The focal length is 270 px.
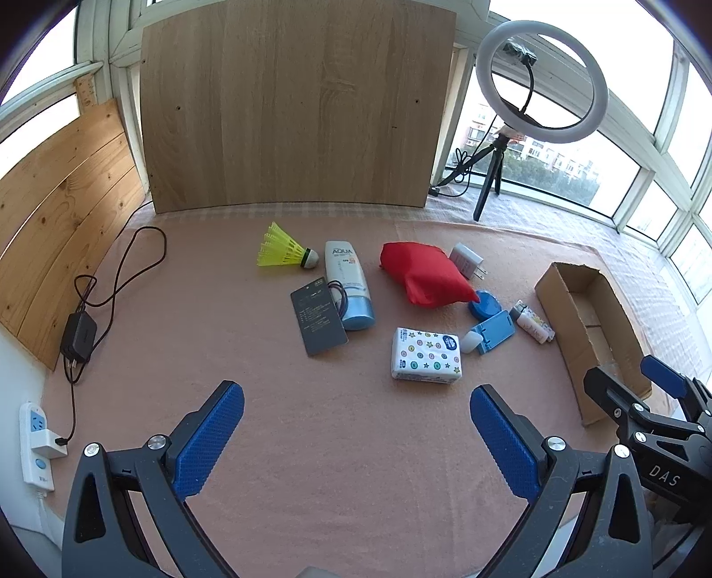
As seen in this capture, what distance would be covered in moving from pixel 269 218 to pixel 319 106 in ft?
0.691

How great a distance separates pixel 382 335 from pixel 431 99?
0.399m

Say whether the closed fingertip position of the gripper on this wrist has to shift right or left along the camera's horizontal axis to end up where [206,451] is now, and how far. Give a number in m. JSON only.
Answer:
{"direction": "left", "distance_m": 0.050}

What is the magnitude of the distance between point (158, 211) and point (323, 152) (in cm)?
35.6

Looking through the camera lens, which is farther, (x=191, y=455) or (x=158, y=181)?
(x=158, y=181)

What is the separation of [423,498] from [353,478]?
72 millimetres

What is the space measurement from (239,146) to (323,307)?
0.325 metres

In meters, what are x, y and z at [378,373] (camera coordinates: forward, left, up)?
(0.292, -0.023, -0.076)

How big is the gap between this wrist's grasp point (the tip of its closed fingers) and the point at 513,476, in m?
0.086

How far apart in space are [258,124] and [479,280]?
0.441m

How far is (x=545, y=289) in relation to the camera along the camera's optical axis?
0.369 meters

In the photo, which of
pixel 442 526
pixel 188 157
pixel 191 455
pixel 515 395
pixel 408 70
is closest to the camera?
pixel 191 455

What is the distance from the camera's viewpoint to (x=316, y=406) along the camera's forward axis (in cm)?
26.3

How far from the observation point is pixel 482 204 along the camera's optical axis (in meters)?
0.492

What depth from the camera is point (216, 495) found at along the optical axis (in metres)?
0.189

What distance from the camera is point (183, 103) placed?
0.986 ft

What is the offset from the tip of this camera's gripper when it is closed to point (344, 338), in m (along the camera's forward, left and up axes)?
(0.156, 0.014, -0.002)

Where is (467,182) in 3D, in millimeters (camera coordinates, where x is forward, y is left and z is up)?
(596, -271, 301)

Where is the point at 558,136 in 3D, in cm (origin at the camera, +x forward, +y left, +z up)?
(34.7, -38.7, 32.3)

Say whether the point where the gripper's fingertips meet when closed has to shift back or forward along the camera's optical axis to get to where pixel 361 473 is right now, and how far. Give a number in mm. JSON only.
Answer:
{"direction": "forward", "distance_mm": 95}

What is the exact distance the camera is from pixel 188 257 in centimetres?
36.5

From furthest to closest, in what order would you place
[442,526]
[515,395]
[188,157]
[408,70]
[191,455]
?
1. [188,157]
2. [408,70]
3. [515,395]
4. [442,526]
5. [191,455]

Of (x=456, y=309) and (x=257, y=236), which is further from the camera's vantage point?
(x=257, y=236)

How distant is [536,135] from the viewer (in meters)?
0.380

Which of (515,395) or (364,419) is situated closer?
(364,419)

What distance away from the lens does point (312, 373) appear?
28.4 cm

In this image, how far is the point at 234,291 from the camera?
1.104ft
